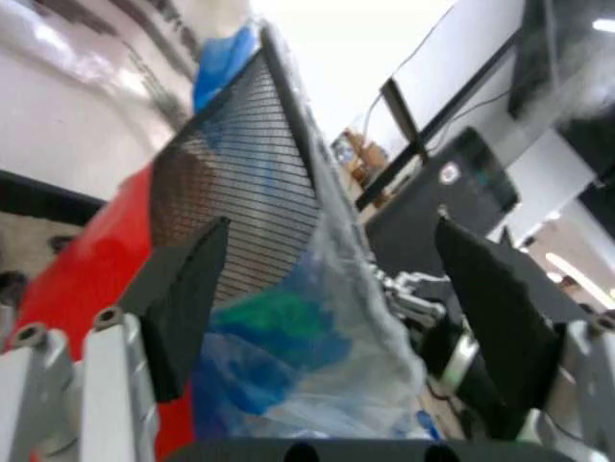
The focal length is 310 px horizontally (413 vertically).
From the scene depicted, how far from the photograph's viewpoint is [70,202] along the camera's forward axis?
47.3cm

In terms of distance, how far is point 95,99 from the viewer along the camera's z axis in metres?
0.399

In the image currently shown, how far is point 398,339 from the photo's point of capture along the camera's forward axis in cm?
17.8

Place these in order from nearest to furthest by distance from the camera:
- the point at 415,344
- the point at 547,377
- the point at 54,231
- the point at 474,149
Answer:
the point at 547,377
the point at 415,344
the point at 54,231
the point at 474,149

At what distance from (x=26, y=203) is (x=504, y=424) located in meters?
0.608

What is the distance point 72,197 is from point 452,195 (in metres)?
0.765

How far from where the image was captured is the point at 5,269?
396mm

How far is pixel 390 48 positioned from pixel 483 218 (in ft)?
1.225

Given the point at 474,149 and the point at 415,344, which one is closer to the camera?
the point at 415,344

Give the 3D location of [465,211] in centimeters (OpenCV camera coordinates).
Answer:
(37.9, -4.2, 74.8)

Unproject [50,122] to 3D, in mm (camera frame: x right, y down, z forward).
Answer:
(-330, -108, 392)

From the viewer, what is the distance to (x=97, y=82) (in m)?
0.384

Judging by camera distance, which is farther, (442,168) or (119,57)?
(442,168)

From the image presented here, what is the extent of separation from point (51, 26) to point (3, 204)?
21.6 cm

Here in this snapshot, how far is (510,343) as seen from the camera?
0.302ft

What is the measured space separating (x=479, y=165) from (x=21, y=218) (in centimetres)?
87.8

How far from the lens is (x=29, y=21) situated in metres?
0.315

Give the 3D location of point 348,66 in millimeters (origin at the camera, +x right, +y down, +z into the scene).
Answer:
(80, -249, 615)

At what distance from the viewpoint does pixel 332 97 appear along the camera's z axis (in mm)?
648

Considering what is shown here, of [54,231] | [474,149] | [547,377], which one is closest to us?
[547,377]

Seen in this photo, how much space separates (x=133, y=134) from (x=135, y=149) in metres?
0.025

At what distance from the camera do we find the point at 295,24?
0.490 metres

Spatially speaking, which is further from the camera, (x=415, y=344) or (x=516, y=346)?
(x=415, y=344)
